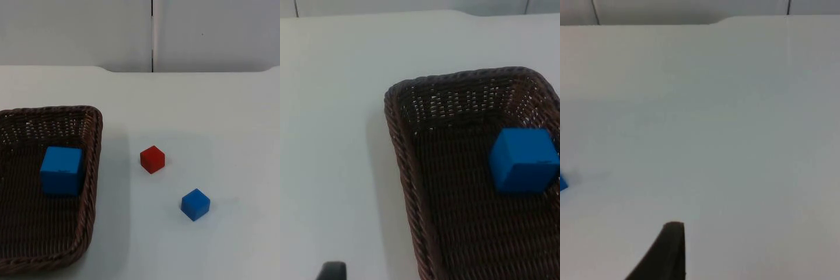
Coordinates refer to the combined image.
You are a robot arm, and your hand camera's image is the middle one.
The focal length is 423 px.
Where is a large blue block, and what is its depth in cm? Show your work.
Pixel: (523, 159)
Opposite edges: (524, 128), (524, 193)
Span in the image = 193 - 128 = 65 px
Real span ≈ 6.9 cm
Depth = focal length × real span / span in the image = 423 × 6.9 / 65 = 44.9 cm
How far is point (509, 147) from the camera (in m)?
0.438
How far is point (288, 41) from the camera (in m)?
0.690
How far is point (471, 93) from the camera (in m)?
0.522
